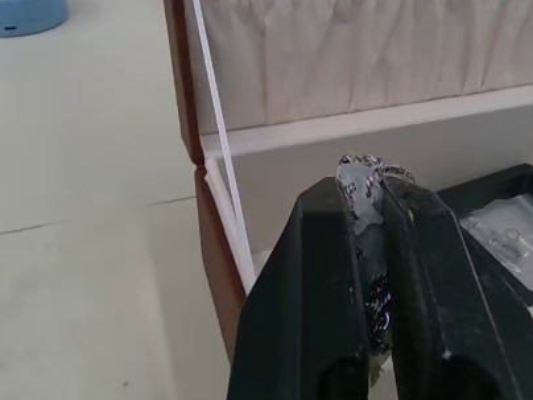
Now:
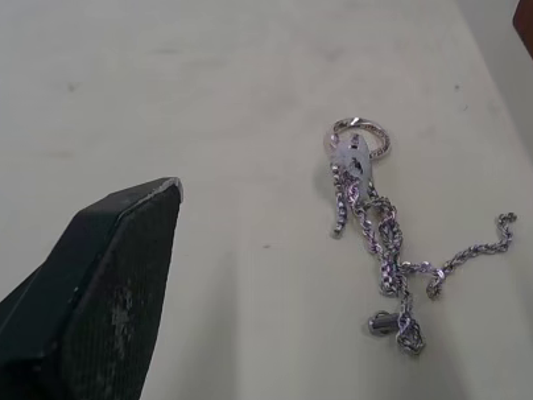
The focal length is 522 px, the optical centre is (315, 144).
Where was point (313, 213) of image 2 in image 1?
out of view
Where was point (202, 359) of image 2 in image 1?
out of view
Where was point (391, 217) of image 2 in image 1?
out of view
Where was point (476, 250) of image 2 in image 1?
out of view
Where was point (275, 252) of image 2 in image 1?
out of view
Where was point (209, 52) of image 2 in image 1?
out of view
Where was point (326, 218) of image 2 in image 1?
out of view
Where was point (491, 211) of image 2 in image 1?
out of view
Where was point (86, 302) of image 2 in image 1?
on the gripper
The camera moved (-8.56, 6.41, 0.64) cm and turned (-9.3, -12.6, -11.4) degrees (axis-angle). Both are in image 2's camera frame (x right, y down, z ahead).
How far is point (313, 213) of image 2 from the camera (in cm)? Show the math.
In image 1: out of view, so can't triangulate
Depth ≈ 15.3 cm
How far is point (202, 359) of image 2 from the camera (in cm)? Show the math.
In image 1: out of view, so can't triangulate
Depth ≈ 12.0 cm
